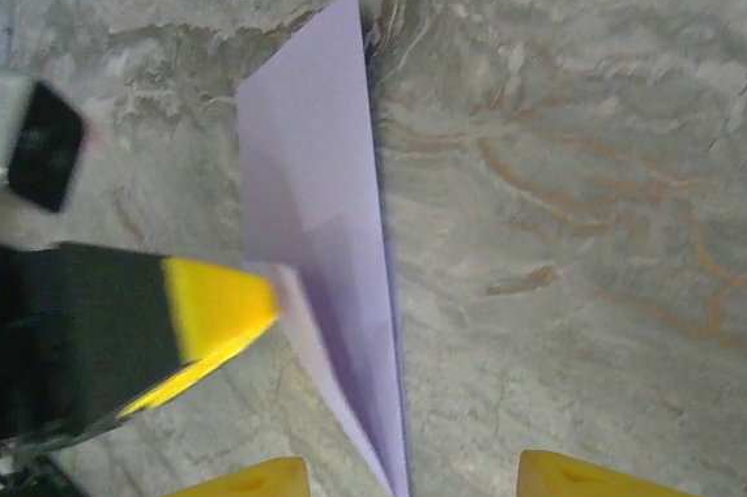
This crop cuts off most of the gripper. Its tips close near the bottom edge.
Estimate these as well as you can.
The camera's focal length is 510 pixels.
What lateral and vertical jog brings the TCP onto the line toward the paper plane located at column 321, row 221?
a. 3.7 cm to the right and 0.4 cm up
b. 3.7 cm to the left and 0.4 cm up
b.
How much reach is still needed along the approach axis to get level with the paper plane located at column 321, row 221?
a. 14.0 cm
b. 23.2 cm
a.
